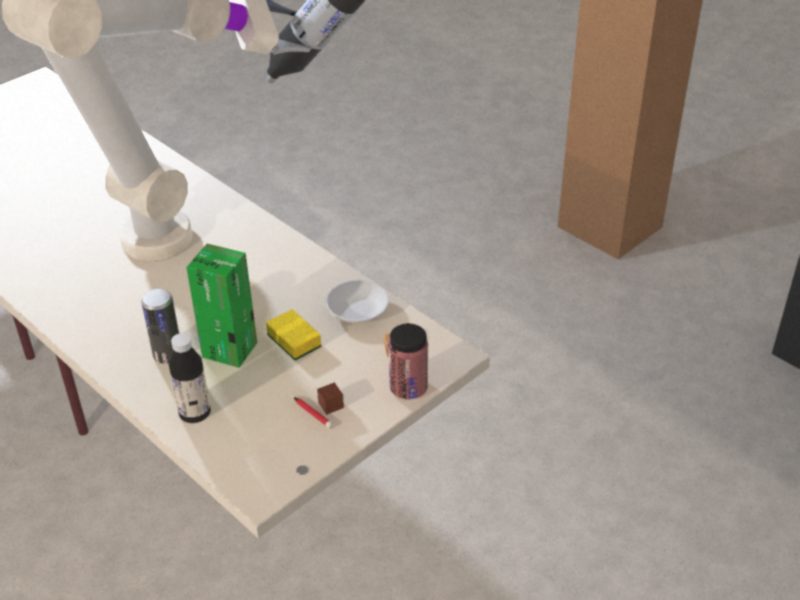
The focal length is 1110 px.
How far from the camera would you say the can located at (160, 323) is?
1) 1.88m 2) 0.90m
1) 1.88m
How far from the camera would you say the sponge located at (293, 334) is?
1) 4.23m 2) 9.11m 3) 1.96m
3) 1.96m
How far from the camera would you say the jar located at (408, 361) is?
1) 0.93m 2) 1.81m 3) 0.48m
2) 1.81m
How far from the camera would you say point (175, 251) is?
1) 0.24m 2) 1.04m 3) 0.50m 4) 2.17m
4) 2.17m
How far from the camera would you say point (173, 187) is?
1) 2.11m 2) 1.01m 3) 9.15m 4) 4.40m
1) 2.11m
How far from the camera would you say point (479, 41) is?
1) 15.35m 2) 4.81m 3) 8.60m
2) 4.81m
Is the bottle located at (310, 34) less than 4m from the camera?
1) Yes 2) No
1) Yes
Tell me how far into the scene point (157, 334) sits, measured from the camera.
1) 0.50m 2) 0.97m 3) 3.72m 4) 1.90m
4) 1.90m
